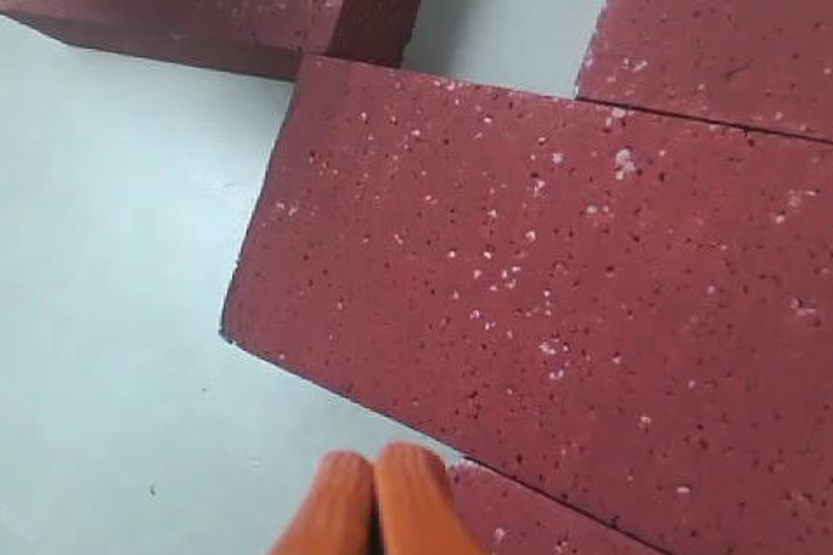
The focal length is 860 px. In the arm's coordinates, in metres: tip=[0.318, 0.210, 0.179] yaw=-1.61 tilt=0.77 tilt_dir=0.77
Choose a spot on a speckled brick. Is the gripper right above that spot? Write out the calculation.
Speckled brick: at (669, 320)
Going straight down, the gripper lands at: (670, 469)
Offset right in the image: about 0.000 m
Offset up in the image: about 0.041 m
Image right, in the arm's axes = (cos(yaw), sin(yaw)) = (cos(-1.61), sin(-1.61)) = (-0.039, -0.999)
Image up, in the arm's axes = (-sin(yaw), cos(yaw)) = (0.999, -0.039)
Move = offset right * image right + offset up * image up = 0.000 * (-0.039, -0.999) + 0.041 * (0.999, -0.039) = (0.041, -0.002) m
Target = tip + move = (0.318, 0.210) + (0.041, -0.002) = (0.359, 0.208) m
Length of the move = sqrt(0.041^2 + (-0.002)^2) = 0.041 m
Lined up (within 0.02 m)? 0.041 >= 0.02, so no
